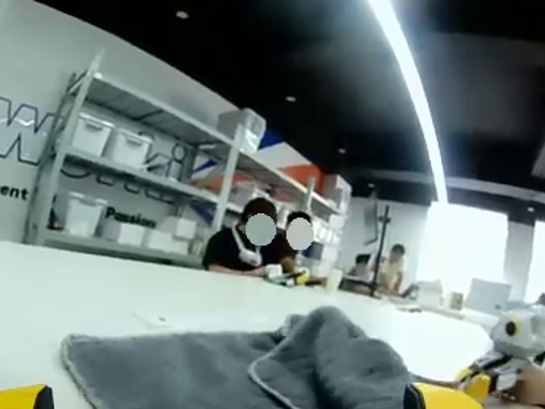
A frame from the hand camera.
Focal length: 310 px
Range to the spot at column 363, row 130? Around 4.27 m.
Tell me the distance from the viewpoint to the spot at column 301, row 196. The depth is 4.55 m.
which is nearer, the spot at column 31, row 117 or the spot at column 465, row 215 The spot at column 31, row 117 is nearer the lens.
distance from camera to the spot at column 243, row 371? About 0.25 m.
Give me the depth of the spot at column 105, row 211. Close to 2.52 m.
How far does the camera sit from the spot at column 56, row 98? Estimated at 2.02 m.
